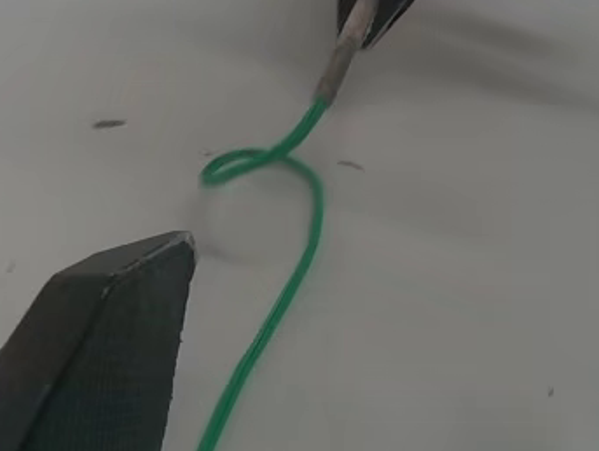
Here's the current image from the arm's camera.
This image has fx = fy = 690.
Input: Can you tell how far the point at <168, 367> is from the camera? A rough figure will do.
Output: 0.09 metres.
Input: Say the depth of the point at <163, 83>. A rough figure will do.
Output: 0.18 metres.
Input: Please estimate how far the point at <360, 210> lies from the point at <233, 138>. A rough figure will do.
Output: 0.04 metres.
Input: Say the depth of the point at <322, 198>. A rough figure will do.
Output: 0.17 metres.
